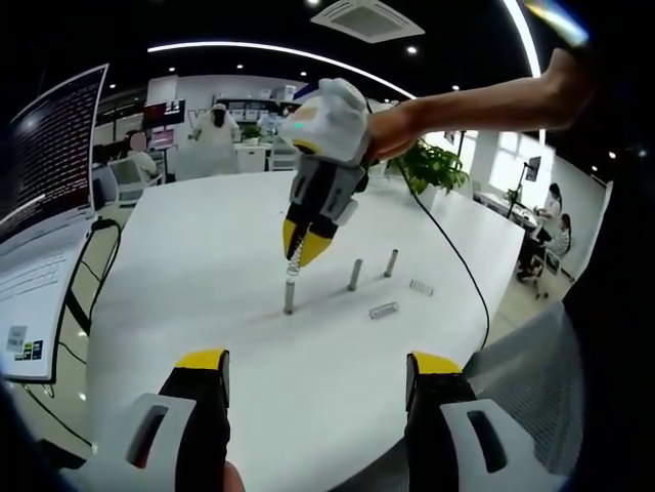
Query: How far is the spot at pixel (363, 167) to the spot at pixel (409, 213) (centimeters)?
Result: Somewhere around 67.2 centimeters.
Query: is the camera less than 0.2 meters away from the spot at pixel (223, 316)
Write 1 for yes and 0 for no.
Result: 0
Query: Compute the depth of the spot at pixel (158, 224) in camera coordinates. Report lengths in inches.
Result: About 18.8 inches.
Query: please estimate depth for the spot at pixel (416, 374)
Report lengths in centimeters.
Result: Somewhere near 8.1 centimeters.
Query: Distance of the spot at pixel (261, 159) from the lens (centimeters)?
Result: Roughly 273.2 centimeters.
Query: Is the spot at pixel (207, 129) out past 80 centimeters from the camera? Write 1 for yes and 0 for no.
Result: 1
